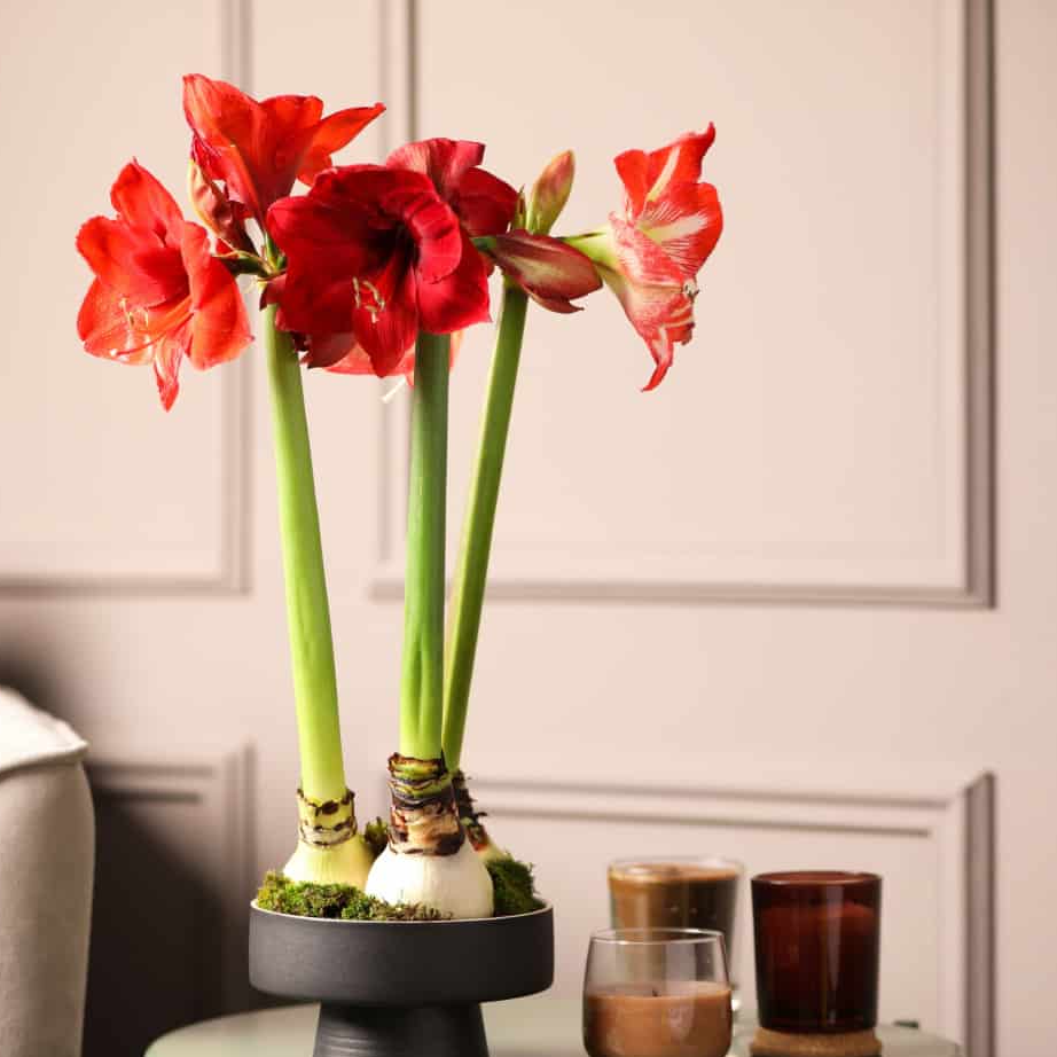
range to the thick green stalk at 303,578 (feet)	5.1
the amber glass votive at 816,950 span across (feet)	0.2
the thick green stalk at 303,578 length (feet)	0.9
